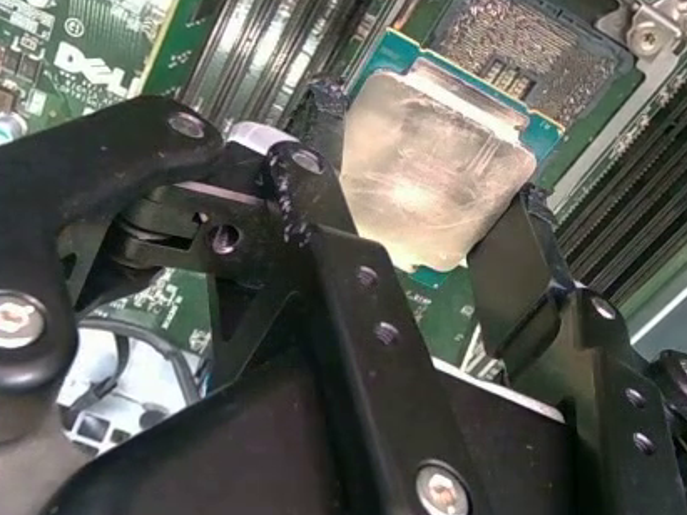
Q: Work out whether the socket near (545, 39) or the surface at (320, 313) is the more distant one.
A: The socket near (545, 39)
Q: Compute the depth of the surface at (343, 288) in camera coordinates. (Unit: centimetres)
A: 8.3 centimetres
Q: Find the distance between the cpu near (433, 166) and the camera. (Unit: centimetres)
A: 14.1 centimetres
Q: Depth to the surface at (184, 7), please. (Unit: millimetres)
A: 145 millimetres
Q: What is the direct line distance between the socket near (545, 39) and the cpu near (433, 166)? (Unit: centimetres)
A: 5.8 centimetres
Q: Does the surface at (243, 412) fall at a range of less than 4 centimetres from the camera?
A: No
